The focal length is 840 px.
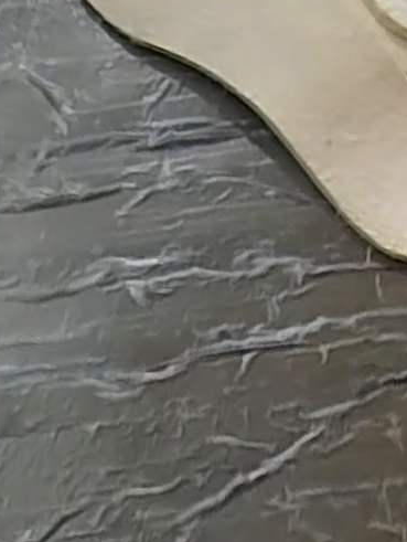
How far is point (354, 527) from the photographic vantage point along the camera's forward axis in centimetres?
31.9

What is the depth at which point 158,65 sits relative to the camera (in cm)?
39.5

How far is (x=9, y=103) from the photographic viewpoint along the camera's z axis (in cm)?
39.2

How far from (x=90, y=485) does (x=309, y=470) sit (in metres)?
0.082

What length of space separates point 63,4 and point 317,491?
0.840ft

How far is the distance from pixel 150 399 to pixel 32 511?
0.057 m

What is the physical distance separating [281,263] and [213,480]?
0.091 metres

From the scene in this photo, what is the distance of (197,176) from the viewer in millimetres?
375

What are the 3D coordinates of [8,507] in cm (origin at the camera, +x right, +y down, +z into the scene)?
(-7.0, 8.5, 33.0)

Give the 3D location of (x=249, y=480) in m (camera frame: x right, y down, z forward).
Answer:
(0.018, 0.077, 0.326)

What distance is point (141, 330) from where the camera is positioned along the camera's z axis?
0.352 metres

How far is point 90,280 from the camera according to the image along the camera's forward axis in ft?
1.175

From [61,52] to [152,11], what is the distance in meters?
0.048

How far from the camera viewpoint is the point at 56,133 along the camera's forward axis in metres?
0.385

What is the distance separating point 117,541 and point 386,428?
10.8 cm

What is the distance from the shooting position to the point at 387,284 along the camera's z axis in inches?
13.81

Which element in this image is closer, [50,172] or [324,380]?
[324,380]

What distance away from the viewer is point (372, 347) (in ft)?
1.121

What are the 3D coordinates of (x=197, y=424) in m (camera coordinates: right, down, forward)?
(-0.001, 0.058, 0.337)
